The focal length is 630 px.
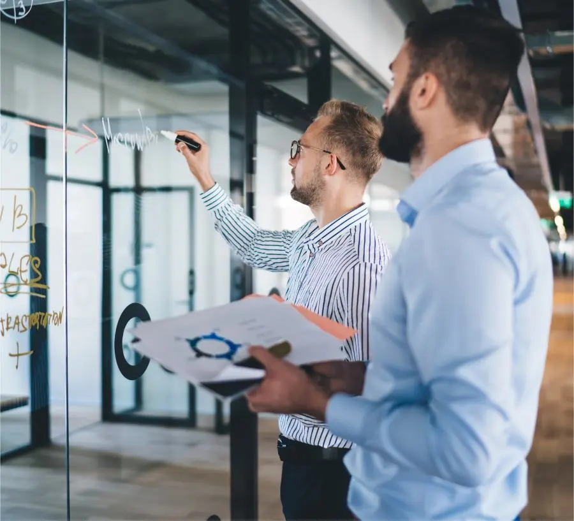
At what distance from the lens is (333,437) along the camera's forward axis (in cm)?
177

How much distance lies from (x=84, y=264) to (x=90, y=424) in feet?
3.74

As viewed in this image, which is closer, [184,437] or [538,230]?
[538,230]

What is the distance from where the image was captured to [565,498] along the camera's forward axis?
3510 mm

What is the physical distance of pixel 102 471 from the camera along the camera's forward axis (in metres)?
3.16

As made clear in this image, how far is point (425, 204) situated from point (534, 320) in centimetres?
25

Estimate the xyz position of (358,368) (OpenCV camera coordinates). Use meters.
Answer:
(0.15, 0.23, 1.34)

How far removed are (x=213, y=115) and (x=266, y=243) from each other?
1.70m

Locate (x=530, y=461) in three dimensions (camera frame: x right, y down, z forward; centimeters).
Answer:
(158, 131, 412)

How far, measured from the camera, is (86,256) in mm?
2479

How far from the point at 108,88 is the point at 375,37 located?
139 centimetres

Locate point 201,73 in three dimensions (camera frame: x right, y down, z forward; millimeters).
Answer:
(-467, -1024, 3473)

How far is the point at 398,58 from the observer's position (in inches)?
42.9

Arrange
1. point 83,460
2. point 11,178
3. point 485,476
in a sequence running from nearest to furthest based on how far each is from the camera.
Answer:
point 485,476
point 11,178
point 83,460

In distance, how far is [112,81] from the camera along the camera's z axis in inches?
119

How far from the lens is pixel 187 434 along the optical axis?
169 inches

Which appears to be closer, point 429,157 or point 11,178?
point 429,157

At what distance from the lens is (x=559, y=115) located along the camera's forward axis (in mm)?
7934

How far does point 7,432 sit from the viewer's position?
2396 mm

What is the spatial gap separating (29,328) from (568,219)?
25.5 metres

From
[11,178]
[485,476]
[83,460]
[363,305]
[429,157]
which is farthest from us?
[83,460]

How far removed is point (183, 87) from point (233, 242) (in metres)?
1.62

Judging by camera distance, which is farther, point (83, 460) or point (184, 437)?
point (184, 437)
